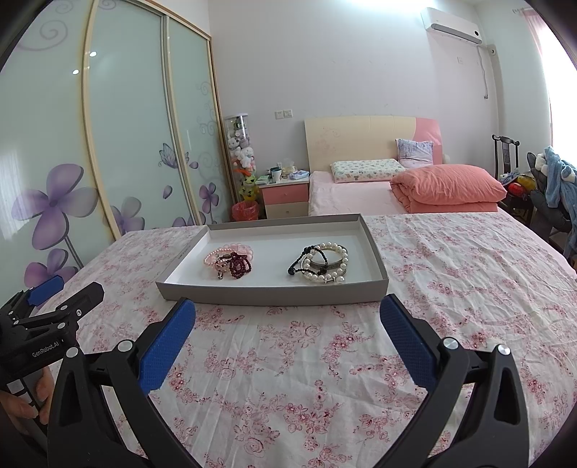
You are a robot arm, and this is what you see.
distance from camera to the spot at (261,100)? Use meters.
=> about 2.002 m
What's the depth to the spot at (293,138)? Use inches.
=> about 84.8 in
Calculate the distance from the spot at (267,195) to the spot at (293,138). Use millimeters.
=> about 671 mm
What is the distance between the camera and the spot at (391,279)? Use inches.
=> about 11.3 in
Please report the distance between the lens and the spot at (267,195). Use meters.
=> about 2.099 m
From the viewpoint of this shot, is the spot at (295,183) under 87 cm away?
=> no
